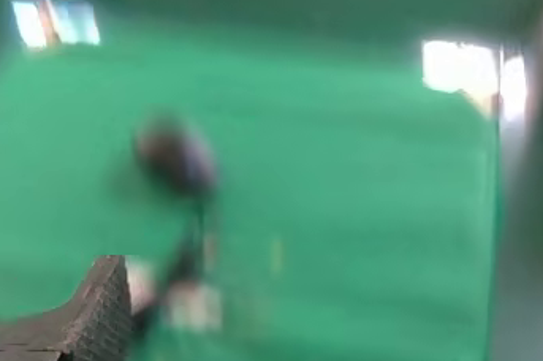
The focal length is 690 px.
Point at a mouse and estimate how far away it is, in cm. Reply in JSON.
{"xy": [176, 157], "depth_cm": 65.9}
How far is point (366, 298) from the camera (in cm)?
58.4
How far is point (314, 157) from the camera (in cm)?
70.6
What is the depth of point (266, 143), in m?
0.720
